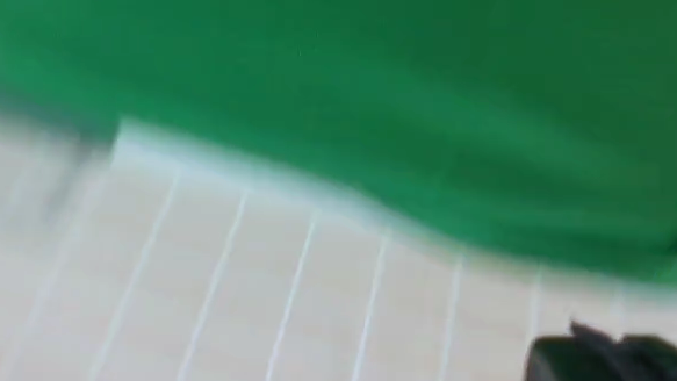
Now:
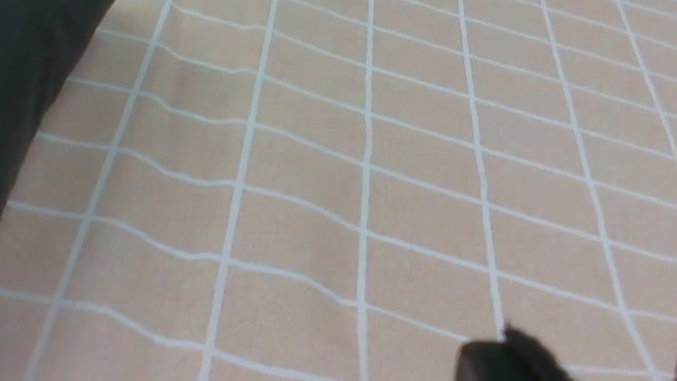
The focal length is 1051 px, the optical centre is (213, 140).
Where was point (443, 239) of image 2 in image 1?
out of view
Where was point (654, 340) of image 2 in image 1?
out of view
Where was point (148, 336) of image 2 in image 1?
out of view
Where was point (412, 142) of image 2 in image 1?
out of view
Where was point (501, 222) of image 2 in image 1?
out of view
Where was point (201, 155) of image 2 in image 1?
out of view
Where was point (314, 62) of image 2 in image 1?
out of view
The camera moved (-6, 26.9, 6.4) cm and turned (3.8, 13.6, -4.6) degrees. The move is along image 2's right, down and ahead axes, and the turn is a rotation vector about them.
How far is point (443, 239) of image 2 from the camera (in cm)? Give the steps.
Match in image 1: out of view, so can't triangulate
Depth ≈ 37.2 cm
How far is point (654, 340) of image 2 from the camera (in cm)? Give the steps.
Match in image 1: out of view, so can't triangulate
Depth ≈ 35.1 cm
